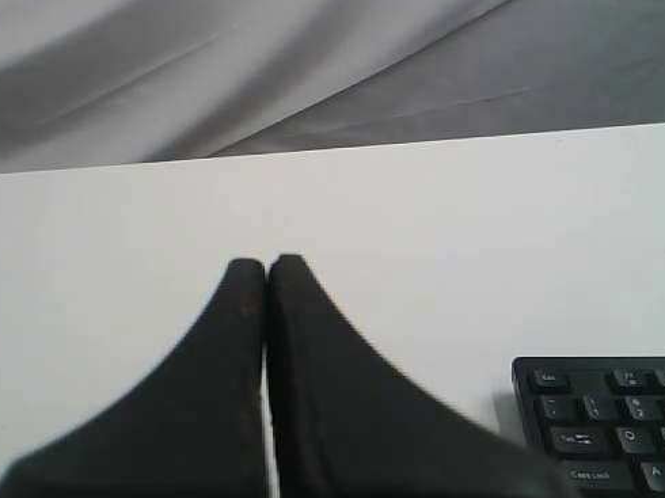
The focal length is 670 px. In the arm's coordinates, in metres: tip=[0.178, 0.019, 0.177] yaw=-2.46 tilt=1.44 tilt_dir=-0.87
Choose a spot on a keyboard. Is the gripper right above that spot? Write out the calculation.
Keyboard: pixel (615, 428)
Where the gripper would land: below the picture
Offset right in the picture ≈ 0.134 m
Offset up in the picture ≈ 0.116 m
Picture right, in the arm's axes = (cos(yaw), sin(yaw)) = (cos(-2.46), sin(-2.46)) = (-0.777, -0.630)
Picture up, in the arm's axes = (-sin(yaw), cos(yaw)) = (0.630, -0.777)
Move = offset right · picture right + offset up · picture up = 0.134 · (-0.777, -0.630) + 0.116 · (0.630, -0.777) = (-0.031, -0.175) m
Target = tip + move = (0.178, 0.019) + (-0.031, -0.175) = (0.147, -0.156) m
Distance to move = √((-0.031)² + (-0.175)²) = 0.178 m
Lined up (within 0.02 m)? 0.178 ≥ 0.02, so no
